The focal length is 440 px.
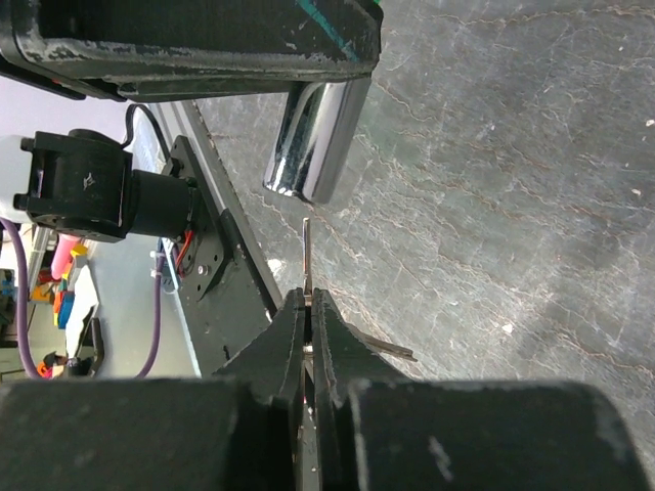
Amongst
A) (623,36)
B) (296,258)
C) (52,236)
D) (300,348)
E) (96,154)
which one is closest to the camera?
(300,348)

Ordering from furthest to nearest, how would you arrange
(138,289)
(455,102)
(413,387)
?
(138,289)
(455,102)
(413,387)

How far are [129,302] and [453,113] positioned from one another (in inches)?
19.92

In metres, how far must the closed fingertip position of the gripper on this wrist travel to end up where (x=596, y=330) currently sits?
0.112

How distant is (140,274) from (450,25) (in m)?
0.471

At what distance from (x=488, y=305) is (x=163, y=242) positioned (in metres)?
0.409

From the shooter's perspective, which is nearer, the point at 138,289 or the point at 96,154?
the point at 96,154

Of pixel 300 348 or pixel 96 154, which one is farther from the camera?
pixel 96 154

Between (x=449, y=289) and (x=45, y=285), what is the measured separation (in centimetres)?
523.6

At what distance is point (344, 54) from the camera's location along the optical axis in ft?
0.368

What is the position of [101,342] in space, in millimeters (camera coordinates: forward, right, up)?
(650, -339, -145)

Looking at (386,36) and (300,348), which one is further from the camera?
(386,36)

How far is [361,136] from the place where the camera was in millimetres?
283

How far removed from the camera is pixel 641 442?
15.7 centimetres

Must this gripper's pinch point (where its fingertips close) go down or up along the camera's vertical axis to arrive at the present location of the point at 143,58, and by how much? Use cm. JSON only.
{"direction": "up", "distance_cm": 6.1}

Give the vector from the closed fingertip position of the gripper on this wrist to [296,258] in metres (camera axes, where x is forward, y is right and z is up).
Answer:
(0.171, -0.017, 0.008)

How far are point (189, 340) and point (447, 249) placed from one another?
0.972 ft

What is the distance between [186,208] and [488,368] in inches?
12.70

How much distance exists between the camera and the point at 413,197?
0.807 feet

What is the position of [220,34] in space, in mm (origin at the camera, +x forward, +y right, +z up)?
(106, -26, 51)

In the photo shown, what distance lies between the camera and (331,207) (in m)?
0.298

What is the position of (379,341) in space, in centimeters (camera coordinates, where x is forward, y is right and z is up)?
(24.4, 2.8, -5.3)

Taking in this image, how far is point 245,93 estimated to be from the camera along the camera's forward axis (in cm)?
14.0

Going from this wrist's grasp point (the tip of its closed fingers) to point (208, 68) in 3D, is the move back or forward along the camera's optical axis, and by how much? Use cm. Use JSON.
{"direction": "back", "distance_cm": 4.2}

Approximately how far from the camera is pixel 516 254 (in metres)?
0.199

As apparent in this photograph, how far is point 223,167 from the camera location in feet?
1.397

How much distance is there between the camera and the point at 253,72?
0.365 feet
